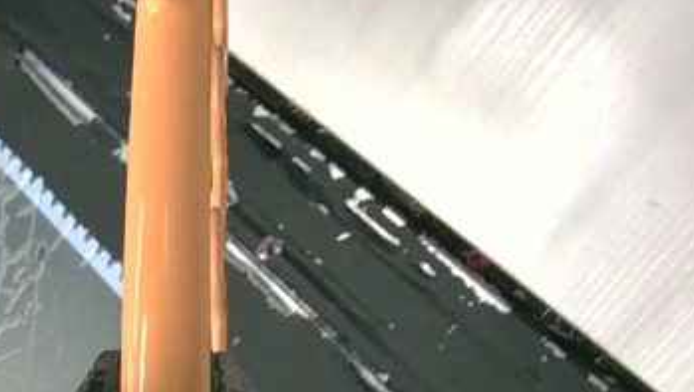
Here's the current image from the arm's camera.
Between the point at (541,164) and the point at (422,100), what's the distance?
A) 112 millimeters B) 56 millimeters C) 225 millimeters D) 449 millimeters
B
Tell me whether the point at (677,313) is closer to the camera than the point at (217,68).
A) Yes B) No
B
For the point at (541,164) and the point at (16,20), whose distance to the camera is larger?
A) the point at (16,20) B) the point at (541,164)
A
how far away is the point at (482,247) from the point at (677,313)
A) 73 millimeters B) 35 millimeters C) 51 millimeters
A
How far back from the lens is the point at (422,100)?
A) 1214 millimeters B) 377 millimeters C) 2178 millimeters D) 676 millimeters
B
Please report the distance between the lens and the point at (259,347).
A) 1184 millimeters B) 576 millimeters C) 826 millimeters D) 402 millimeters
D
